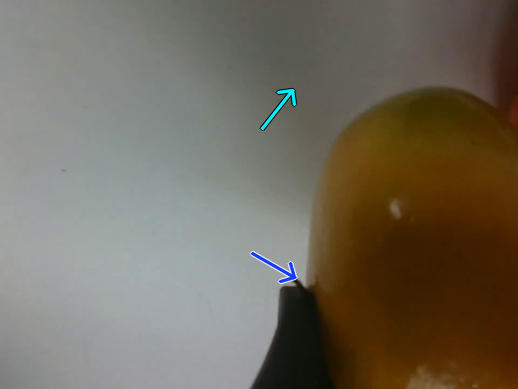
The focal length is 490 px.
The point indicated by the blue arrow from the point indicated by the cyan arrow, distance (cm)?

7.3

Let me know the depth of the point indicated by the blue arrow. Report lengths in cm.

19.4

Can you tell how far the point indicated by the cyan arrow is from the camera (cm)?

17.0

